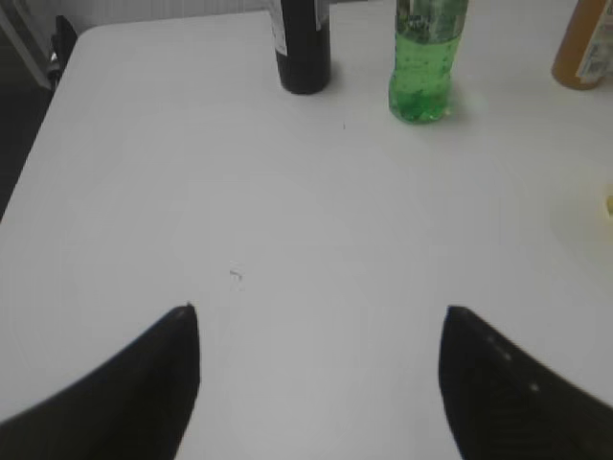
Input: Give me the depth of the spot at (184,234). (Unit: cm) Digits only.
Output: 39.6
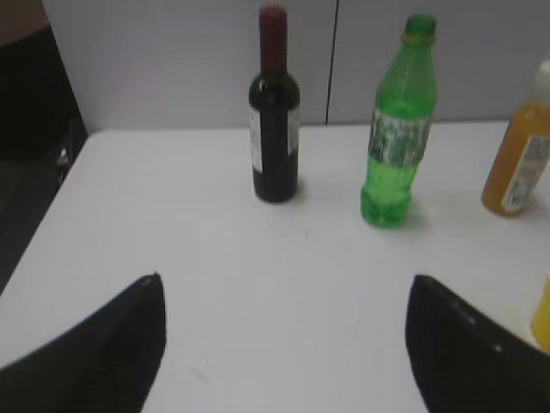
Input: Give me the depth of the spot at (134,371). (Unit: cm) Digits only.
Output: 9.9
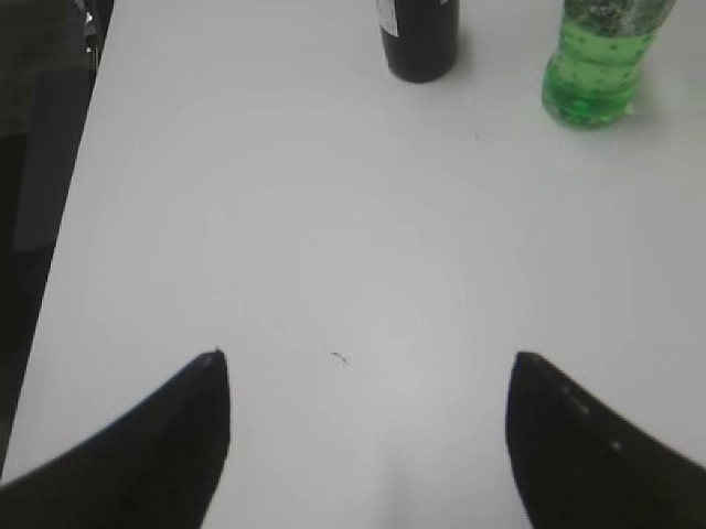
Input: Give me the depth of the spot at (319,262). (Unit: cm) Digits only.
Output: 36.4
